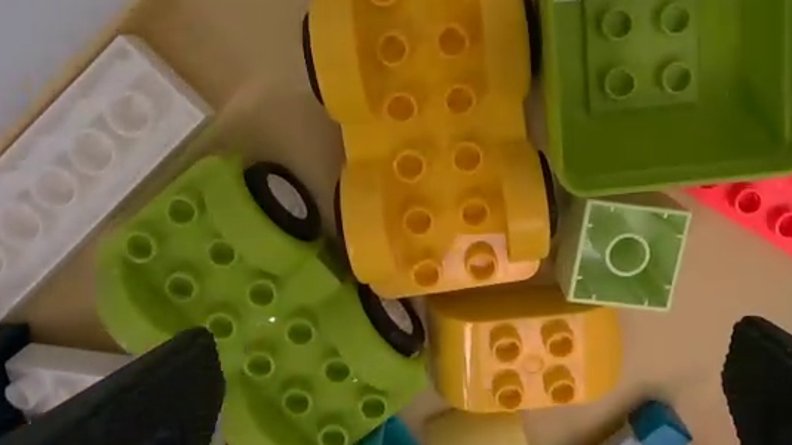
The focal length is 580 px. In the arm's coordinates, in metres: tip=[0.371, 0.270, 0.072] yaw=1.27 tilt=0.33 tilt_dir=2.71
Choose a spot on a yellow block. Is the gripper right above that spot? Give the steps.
Yellow block: pixel (417, 36)
Going straight down, the gripper lands at: (462, 234)
Gap right in the picture ≈ -0.012 m
Gap up in the picture ≈ 0.056 m
Picture right, in the arm's axes = (cos(yaw), sin(yaw)) = (cos(1.27), sin(1.27)) = (0.296, 0.955)
Picture up, in the arm's axes = (-sin(yaw), cos(yaw)) = (-0.955, 0.296)
Move = gap right × picture right + gap up × picture up = -0.012 × (0.296, 0.955) + 0.056 × (-0.955, 0.296) = (-0.057, 0.005) m
New position = tip + move = (0.371, 0.270) + (-0.057, 0.005) = (0.314, 0.275) m
Distance to move = √((-0.057)² + 0.005²) = 0.057 m
Lined up (within 0.02 m)? 0.057 ≥ 0.02, so no
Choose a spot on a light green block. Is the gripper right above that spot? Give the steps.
Light green block: pixel (622, 249)
Going straight down, the gripper lands at: (462, 234)
Gap right in the picture ≈ 0.048 m
Gap up in the picture ≈ -0.008 m
Picture right, in the arm's axes = (cos(yaw), sin(yaw)) = (cos(1.27), sin(1.27)) = (0.296, 0.955)
Picture up, in the arm's axes = (-sin(yaw), cos(yaw)) = (-0.955, 0.296)
Move = gap right × picture right + gap up × picture up = 0.048 × (0.296, 0.955) + (-0.008) × (-0.955, 0.296) = (0.022, 0.043) m
New position = tip + move = (0.371, 0.270) + (0.022, 0.043) = (0.393, 0.313) m
Distance to move = √(0.022² + 0.043²) = 0.048 m
Lined up (within 0.02 m)? 0.048 ≥ 0.02, so no
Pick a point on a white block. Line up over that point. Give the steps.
White block: pixel (126, 110)
Going straight down, the gripper lands at: (462, 234)
Gap right in the picture ≈ -0.099 m
Gap up in the picture ≈ 0.035 m
Picture right, in the arm's axes = (cos(yaw), sin(yaw)) = (cos(1.27), sin(1.27)) = (0.296, 0.955)
Picture up, in the arm's axes = (-sin(yaw), cos(yaw)) = (-0.955, 0.296)
Move = gap right × picture right + gap up × picture up = -0.099 × (0.296, 0.955) + 0.035 × (-0.955, 0.296) = (-0.063, -0.084) m
New position = tip + move = (0.371, 0.270) + (-0.063, -0.084) = (0.308, 0.186) m
Distance to move = √((-0.063)² + (-0.084)²) = 0.105 m
Lined up to begin with (within 0.02 m)? 0.105 ≥ 0.02, so no
